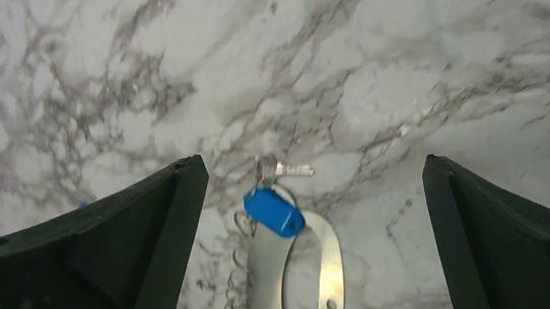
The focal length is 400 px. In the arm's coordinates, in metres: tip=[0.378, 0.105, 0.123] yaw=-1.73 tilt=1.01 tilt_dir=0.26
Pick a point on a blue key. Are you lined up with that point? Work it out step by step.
Blue key: at (265, 206)
Going straight down, the gripper lands at: (416, 149)
Gap right in the image ≈ -0.110 m
Gap up in the image ≈ -0.043 m
Image right, in the arm's axes = (cos(yaw), sin(yaw)) = (cos(-1.73), sin(-1.73)) = (-0.159, -0.987)
Image up, in the arm's axes = (-sin(yaw), cos(yaw)) = (0.987, -0.159)
Move = gap right * image right + gap up * image up = -0.110 * (-0.159, -0.987) + (-0.043) * (0.987, -0.159) = (-0.025, 0.115) m
Goal = tip + move = (0.378, 0.105) + (-0.025, 0.115) = (0.353, 0.220) m
Distance to move = sqrt((-0.025)^2 + 0.115^2) = 0.118 m
Lined up (within 0.02 m)? 0.118 >= 0.02, so no
